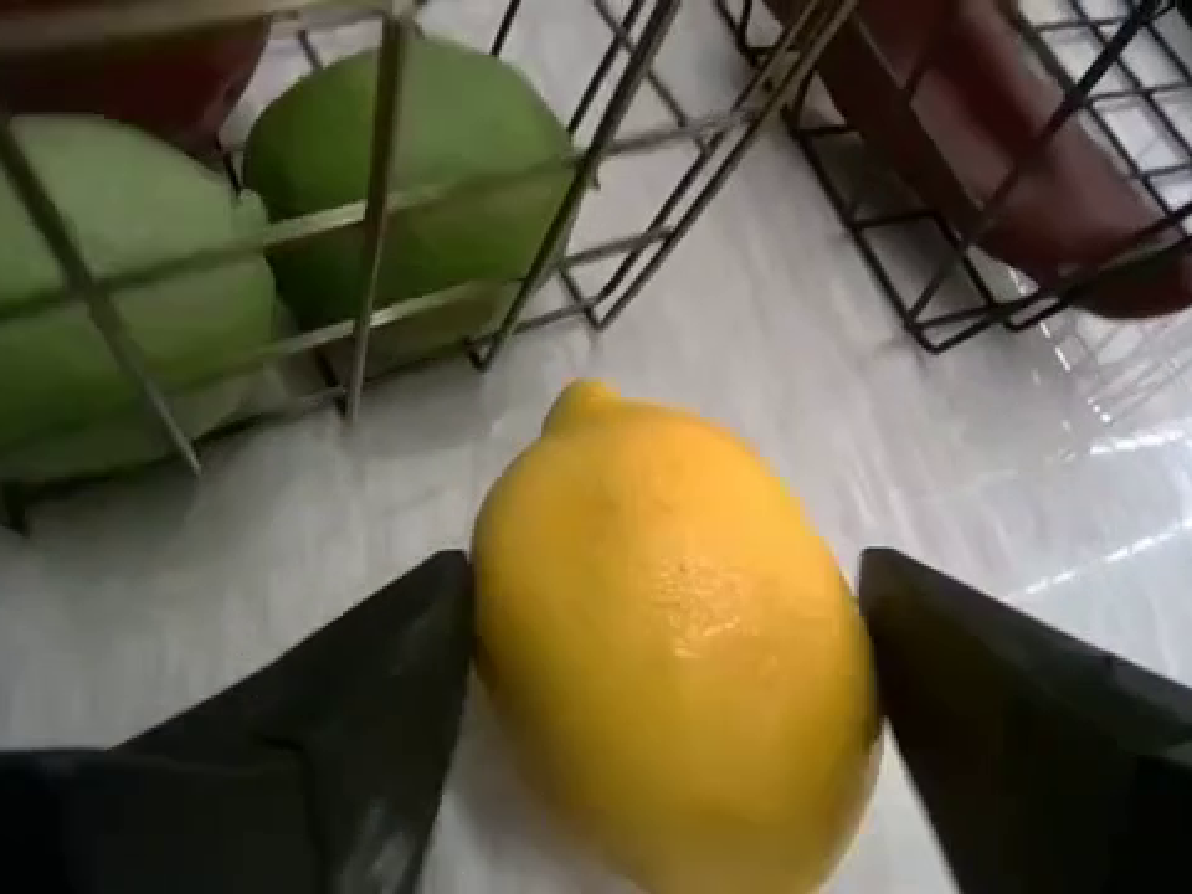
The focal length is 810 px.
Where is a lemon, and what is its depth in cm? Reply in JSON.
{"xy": [674, 651], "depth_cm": 9.0}
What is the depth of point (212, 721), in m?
0.062
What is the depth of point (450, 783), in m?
0.122
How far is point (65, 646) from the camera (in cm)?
11.7
